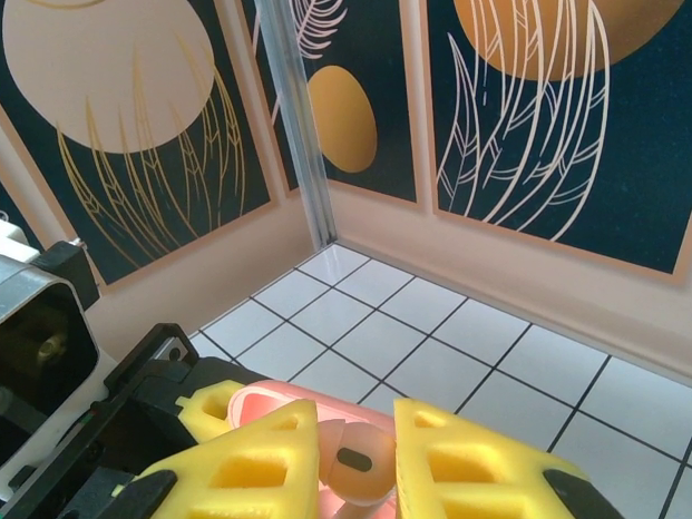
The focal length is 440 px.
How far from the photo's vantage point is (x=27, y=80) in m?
0.522

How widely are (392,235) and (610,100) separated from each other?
1.347ft

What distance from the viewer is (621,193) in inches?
18.38

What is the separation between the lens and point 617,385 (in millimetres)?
495

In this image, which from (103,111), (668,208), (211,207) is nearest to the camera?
(668,208)

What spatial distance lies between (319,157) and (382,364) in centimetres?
41.8

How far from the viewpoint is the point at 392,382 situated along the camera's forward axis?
0.556m

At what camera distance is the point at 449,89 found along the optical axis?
1.827 feet

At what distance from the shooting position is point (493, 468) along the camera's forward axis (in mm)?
68

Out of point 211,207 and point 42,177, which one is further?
point 211,207

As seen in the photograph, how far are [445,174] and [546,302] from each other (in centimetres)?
22.8

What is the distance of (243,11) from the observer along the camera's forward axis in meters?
0.672

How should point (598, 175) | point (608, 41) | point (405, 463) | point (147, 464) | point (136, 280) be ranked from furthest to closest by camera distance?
point (136, 280), point (598, 175), point (608, 41), point (147, 464), point (405, 463)

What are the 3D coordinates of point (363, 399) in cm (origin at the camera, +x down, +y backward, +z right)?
(17.2, -54.1, 2.2)

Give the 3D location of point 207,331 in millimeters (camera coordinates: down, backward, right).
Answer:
(115, -701, -220)

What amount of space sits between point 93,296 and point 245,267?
676mm

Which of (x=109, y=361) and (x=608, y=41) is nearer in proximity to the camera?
(x=109, y=361)

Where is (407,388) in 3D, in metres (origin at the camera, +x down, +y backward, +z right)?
(0.160, -0.544, 0.076)

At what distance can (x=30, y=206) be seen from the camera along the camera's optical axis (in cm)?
56.2

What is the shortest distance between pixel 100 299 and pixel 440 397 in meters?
0.508

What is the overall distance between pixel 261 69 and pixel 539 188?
47.6 cm

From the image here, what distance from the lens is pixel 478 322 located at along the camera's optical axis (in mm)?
616

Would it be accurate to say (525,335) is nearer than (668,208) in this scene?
No
